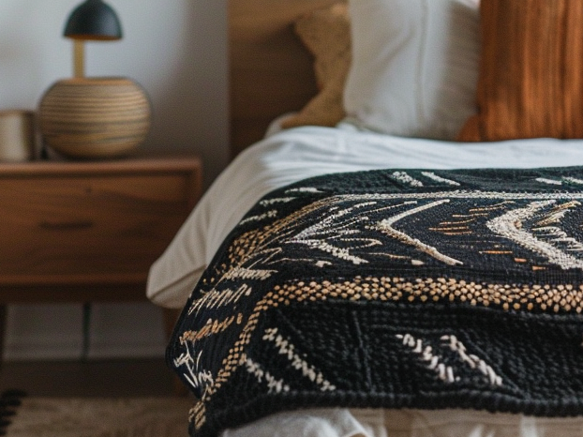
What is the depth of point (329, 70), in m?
2.799
